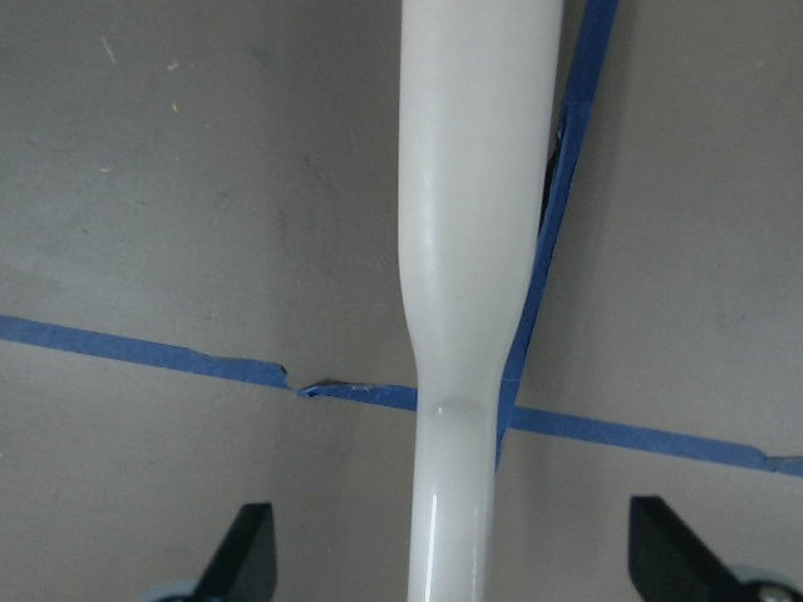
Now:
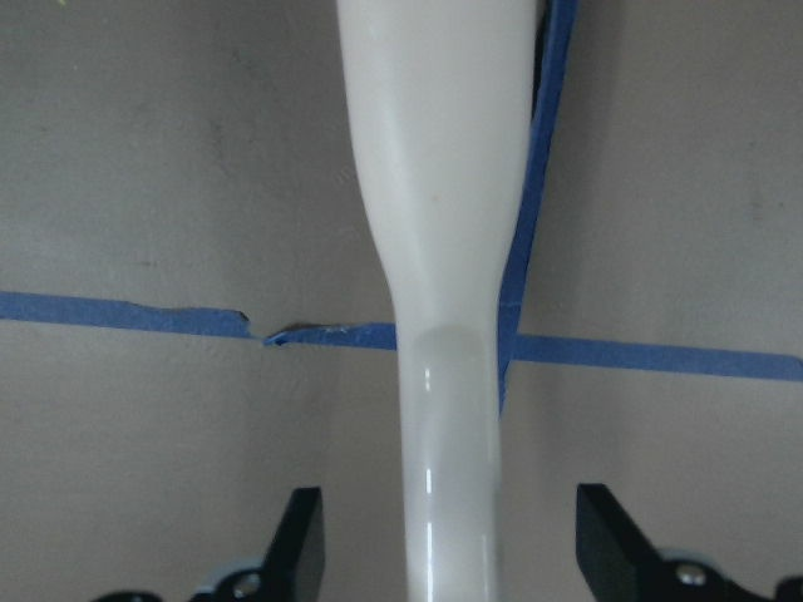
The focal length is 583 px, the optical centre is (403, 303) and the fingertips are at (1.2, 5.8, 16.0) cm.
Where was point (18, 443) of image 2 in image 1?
[70, 462]
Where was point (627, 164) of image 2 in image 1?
[614, 274]
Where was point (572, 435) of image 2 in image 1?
[556, 499]
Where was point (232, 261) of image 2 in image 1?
[281, 323]
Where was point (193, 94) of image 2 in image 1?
[268, 188]
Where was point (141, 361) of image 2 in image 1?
[190, 400]
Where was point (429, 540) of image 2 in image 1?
[428, 583]
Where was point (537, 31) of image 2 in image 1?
[547, 166]
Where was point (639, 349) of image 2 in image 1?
[618, 428]
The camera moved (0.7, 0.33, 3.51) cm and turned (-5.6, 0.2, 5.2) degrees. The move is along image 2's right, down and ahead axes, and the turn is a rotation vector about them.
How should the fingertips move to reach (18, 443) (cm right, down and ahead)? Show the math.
Match in image 1: (70, 462)
Lens distortion: small
With the camera's turn undone = (70, 462) rotated by (5.6, -0.2, -5.2) degrees = (88, 431)
Disparity in x = 88 - 18 = 70 px
Pixels from centre = 88 - 403 = -315 px
Depth = (focal length * move right - pixels from centre * move ahead) / disparity = (583 * 0.7 - (-315) * 3.51) / 70 = (408.1 - (-1105.65)) / 70 = 1513.75 / 70 = 21.6 cm
Right of the camera = (x - centre x) * depth / focal length = (18 - 403) * 21.6 / 583 = -14.3 cm
Down from the camera = (y - centre y) * depth / focal length = (443 - 303) * 21.6 / 583 = 5.2 cm
Offset = (right, down, depth) - fingertips = (-14.3, 5.2, 21.6) - (1.2, 5.8, 16.0) = (-15.5, -0.6, 5.6) cm
Between the fingers? no
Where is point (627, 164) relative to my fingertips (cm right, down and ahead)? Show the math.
Match in image 1: (614, 274)
Lens distortion: small
With the camera's turn undone = (614, 274) rotated by (5.6, -0.2, -5.2) degrees = (608, 197)
Disparity in y = 197 - 164 = 33 px
Pixels from centre = 197 - 303 = -106 px
Depth = (focal length * move down - pixels from centre * move ahead) / disparity = (583 * 0.33 - (-106) * 3.51) / 33 = (192.39 - (-372.06)) / 33 = 564.45 / 33 = 17.1 cm
Right of the camera = (x - centre x) * depth / focal length = (627 - 403) * 17.1 / 583 = 6.6 cm
Down from the camera = (y - centre y) * depth / focal length = (164 - 303) * 17.1 / 583 = -4.1 cm
Offset = (right, down, depth) - fingertips = (6.6, -4.1, 17.1) - (1.2, 5.8, 16.0) = (5.4, -9.9, 1.1) cm
Between the fingers? no
